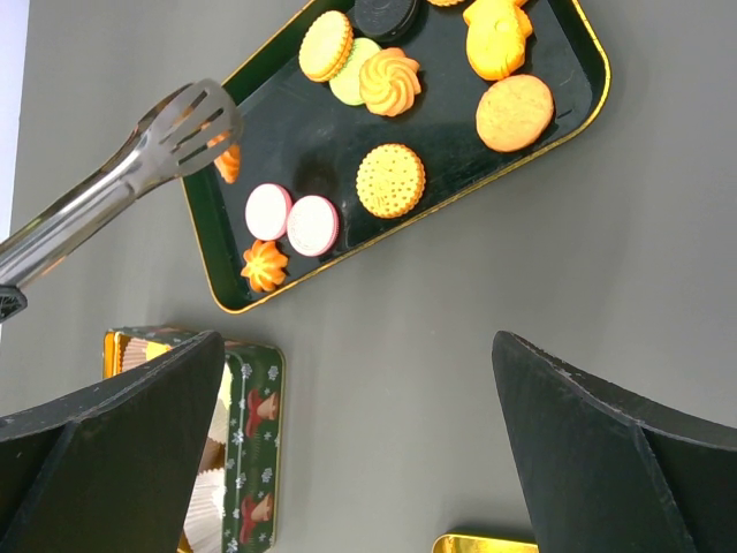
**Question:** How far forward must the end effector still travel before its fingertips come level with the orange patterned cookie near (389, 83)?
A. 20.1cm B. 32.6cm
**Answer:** A

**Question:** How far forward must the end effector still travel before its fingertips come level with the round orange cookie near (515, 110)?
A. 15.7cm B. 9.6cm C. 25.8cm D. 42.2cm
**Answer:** A

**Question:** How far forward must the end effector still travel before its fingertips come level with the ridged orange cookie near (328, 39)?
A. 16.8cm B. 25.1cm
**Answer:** B

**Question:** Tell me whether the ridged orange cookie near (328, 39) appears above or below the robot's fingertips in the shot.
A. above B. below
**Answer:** A

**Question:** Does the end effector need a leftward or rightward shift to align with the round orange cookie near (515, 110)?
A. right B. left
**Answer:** A

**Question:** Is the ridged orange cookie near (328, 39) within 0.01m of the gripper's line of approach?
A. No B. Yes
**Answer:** A

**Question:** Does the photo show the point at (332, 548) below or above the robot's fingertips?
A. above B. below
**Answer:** B

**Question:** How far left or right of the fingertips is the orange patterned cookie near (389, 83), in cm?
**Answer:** 1.8cm to the right

